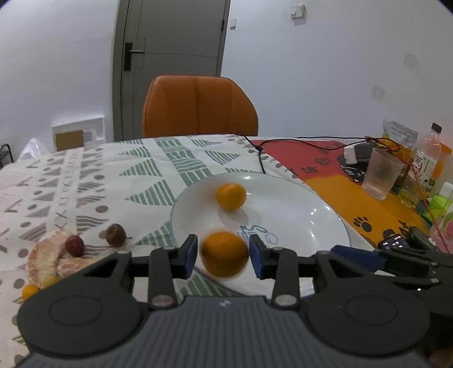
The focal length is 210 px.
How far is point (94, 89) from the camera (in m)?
1.235
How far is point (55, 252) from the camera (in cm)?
17.1
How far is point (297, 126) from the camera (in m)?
1.032
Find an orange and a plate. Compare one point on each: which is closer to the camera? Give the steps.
Orange: pixel (224, 250), depth ≈ 12.8 cm
Plate: pixel (288, 216), depth ≈ 28.4 cm
Compare the depths: 12.8 < 28.4
Answer: orange
